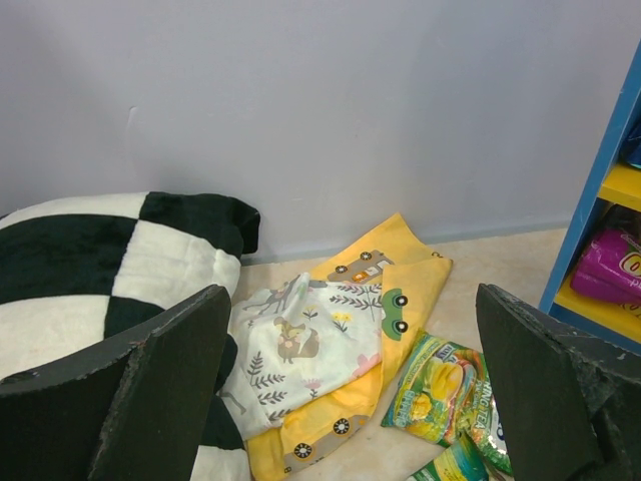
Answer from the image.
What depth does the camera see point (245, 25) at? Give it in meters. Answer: approximately 0.522 m
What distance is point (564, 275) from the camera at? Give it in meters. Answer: approximately 0.411 m
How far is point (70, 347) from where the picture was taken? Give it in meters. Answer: approximately 0.348 m
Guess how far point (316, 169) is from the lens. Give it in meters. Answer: approximately 0.653 m
